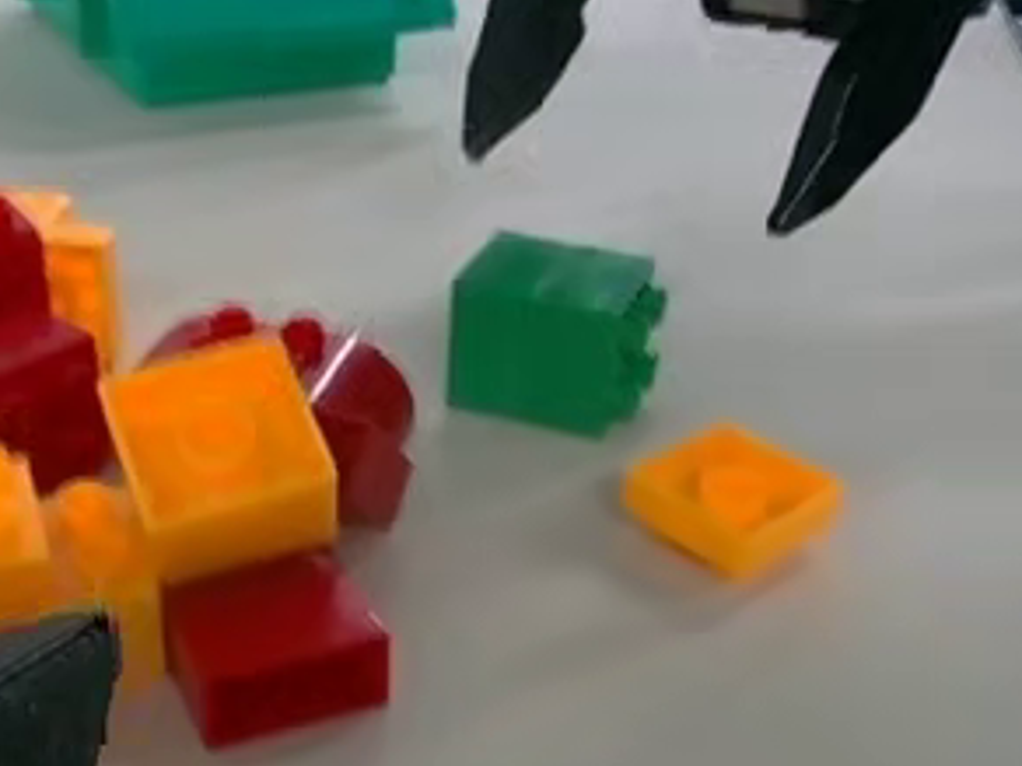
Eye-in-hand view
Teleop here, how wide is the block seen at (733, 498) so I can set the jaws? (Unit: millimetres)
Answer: 36mm.
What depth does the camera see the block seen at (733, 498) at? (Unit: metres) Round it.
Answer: 0.26m.
